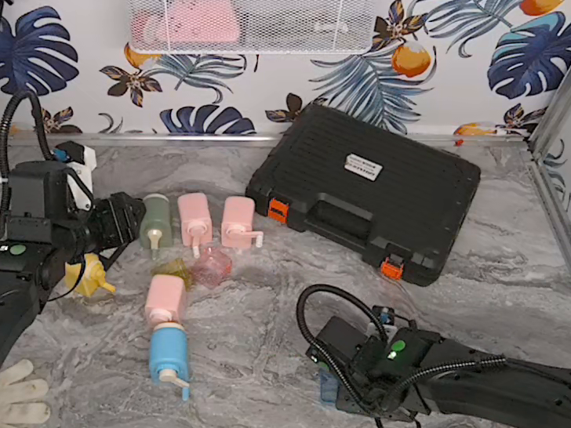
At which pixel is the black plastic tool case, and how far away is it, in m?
(420, 202), 1.049 m
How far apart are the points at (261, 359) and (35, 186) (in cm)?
48.1
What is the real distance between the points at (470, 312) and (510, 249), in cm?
16.7
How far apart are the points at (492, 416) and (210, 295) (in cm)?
54.2
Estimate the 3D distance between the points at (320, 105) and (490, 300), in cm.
50.5
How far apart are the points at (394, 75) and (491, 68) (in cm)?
18.8
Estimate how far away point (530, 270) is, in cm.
104.1
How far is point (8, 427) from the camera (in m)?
0.866
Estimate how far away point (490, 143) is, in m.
1.278
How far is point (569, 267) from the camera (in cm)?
107.6
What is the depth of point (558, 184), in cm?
121.6
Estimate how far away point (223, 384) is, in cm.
91.1
